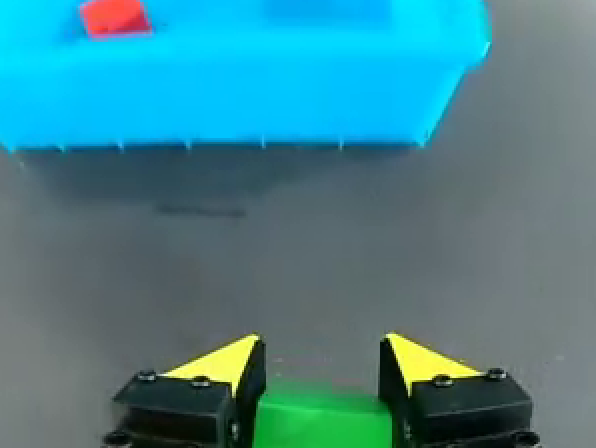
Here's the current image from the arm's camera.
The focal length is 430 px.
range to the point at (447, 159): 18.2 cm
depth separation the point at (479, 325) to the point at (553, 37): 4.8 cm
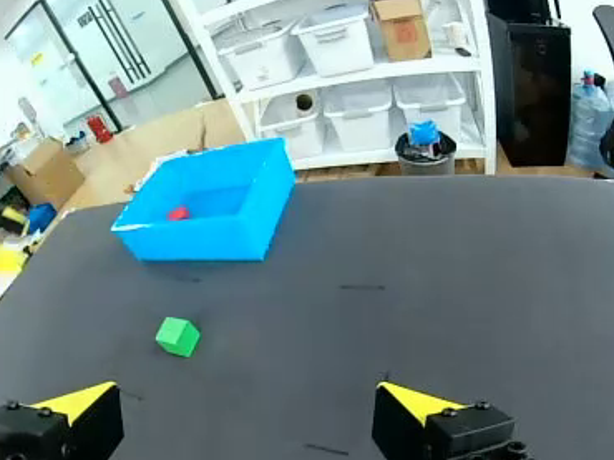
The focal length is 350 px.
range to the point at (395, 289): 32.8 cm
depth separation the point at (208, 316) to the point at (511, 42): 73.6 cm
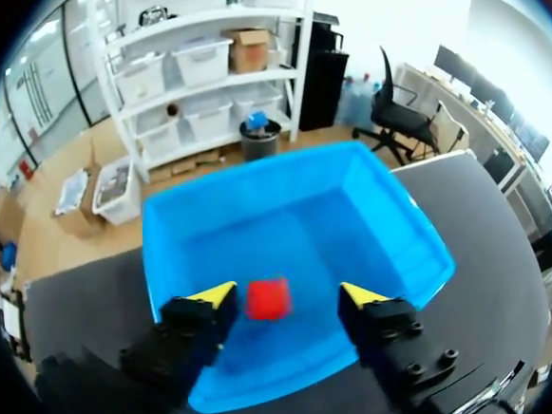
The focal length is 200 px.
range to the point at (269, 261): 19.4 cm
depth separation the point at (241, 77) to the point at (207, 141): 27.3 cm
